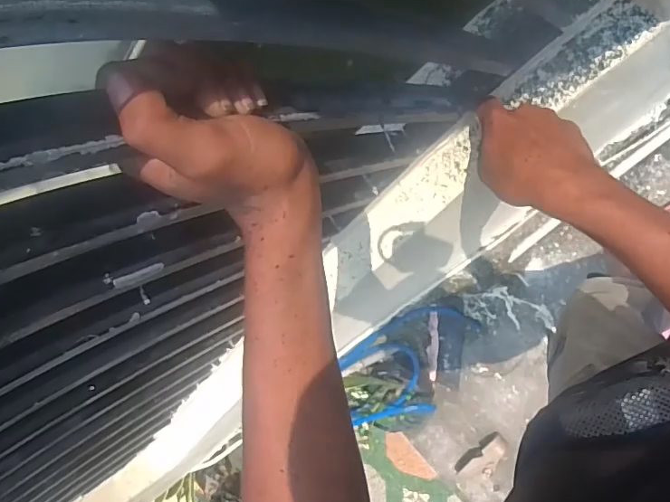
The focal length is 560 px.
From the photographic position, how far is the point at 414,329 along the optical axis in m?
2.04

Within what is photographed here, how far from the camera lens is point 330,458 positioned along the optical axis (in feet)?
0.99

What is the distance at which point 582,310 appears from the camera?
0.81 m

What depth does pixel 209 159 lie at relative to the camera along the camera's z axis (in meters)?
0.23

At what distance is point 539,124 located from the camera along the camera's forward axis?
400 millimetres

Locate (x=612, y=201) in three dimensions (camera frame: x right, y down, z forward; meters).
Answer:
(0.177, -0.036, 0.329)

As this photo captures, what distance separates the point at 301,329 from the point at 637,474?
0.22 meters

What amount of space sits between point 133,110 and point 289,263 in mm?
114

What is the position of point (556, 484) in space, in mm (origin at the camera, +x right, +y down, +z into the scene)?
(140, 153, 320)

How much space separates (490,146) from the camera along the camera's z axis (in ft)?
1.34

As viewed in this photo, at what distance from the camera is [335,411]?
1.011ft

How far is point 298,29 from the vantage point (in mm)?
236

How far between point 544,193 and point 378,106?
13.1 centimetres

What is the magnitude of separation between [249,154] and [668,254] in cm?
24.9

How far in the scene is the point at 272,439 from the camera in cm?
29.4

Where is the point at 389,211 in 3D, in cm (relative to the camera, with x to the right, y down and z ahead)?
(5.8, -4.2, 60.1)
